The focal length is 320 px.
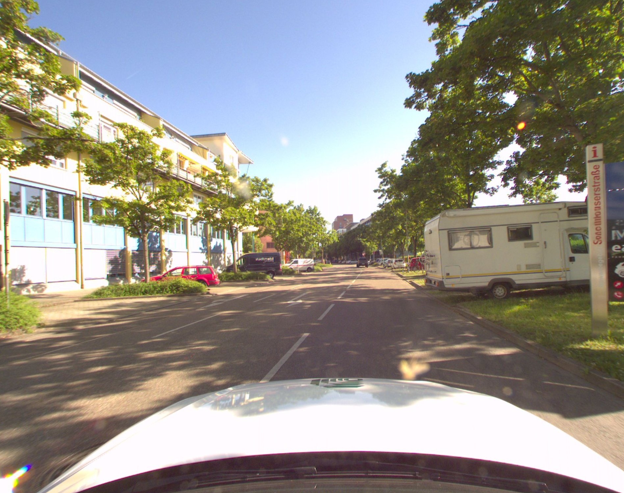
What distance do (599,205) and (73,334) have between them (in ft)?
38.7

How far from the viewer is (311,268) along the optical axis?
4786 centimetres

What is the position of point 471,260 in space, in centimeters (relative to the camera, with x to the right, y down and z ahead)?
(499, 44, 966)

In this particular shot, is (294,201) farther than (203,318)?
Yes

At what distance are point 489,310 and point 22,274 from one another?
2197cm

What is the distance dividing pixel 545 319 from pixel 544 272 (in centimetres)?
351

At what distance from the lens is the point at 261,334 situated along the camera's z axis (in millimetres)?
6925

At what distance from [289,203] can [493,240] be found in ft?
104

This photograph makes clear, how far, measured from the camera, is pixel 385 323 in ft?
24.4

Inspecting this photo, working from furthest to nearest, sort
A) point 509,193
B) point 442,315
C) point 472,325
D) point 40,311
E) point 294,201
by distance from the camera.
point 294,201 > point 509,193 > point 40,311 > point 442,315 > point 472,325

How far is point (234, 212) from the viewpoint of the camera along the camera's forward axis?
23026 millimetres

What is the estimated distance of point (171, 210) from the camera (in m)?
16.8

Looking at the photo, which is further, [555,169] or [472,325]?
[555,169]

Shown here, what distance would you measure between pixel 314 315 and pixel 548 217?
25.2 feet

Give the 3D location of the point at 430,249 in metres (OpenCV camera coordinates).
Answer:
(4.22, 0.10, 11.01)

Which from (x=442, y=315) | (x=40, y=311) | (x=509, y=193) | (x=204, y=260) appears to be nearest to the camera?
(x=442, y=315)

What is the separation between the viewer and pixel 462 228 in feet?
31.9

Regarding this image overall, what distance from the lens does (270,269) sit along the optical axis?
2959 cm

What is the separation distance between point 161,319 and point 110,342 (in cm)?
315

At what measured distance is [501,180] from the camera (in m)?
16.9

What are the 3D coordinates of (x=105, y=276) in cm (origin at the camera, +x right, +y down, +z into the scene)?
(-1406, 211, 2290)

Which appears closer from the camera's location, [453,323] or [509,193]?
[453,323]

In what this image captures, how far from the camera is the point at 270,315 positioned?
9.23 metres
